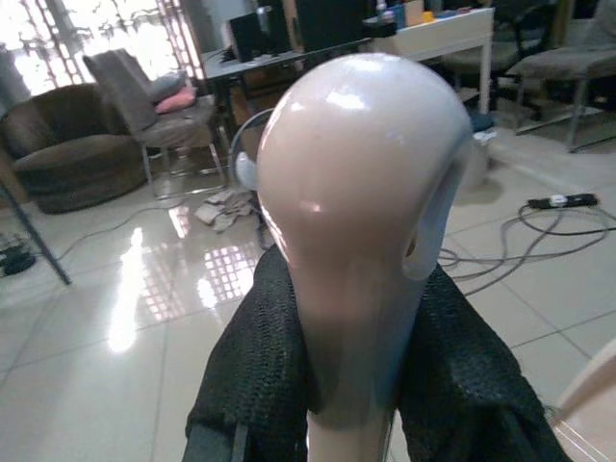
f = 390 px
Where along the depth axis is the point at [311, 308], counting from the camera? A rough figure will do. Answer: Approximately 60 mm.
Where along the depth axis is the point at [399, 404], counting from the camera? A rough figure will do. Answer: Approximately 75 mm.
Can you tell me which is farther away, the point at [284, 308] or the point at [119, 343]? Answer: The point at [119, 343].
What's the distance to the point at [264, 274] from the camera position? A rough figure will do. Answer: Approximately 71 mm.
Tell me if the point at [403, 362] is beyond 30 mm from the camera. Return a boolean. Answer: True
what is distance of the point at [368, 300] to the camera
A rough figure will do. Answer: Approximately 56 mm.
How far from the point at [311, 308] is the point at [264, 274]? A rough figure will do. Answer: Approximately 14 mm.
